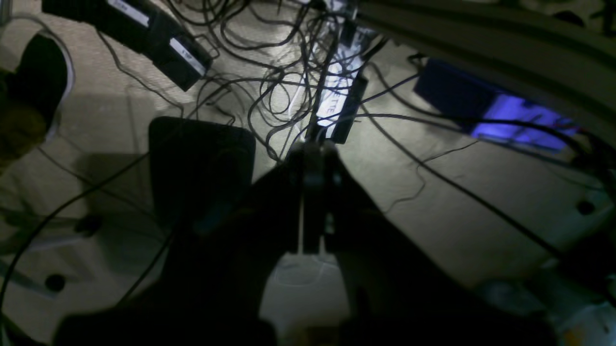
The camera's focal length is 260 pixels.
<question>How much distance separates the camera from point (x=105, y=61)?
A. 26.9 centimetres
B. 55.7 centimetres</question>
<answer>B. 55.7 centimetres</answer>
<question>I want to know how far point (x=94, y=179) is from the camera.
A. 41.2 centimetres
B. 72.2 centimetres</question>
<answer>B. 72.2 centimetres</answer>
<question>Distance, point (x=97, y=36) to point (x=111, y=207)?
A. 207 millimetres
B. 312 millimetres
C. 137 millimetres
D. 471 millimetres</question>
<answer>D. 471 millimetres</answer>
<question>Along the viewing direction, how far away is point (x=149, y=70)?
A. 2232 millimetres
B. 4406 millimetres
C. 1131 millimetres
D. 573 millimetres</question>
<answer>D. 573 millimetres</answer>
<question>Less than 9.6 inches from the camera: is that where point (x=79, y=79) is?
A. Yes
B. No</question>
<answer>B. No</answer>
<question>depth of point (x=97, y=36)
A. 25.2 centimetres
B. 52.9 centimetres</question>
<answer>B. 52.9 centimetres</answer>
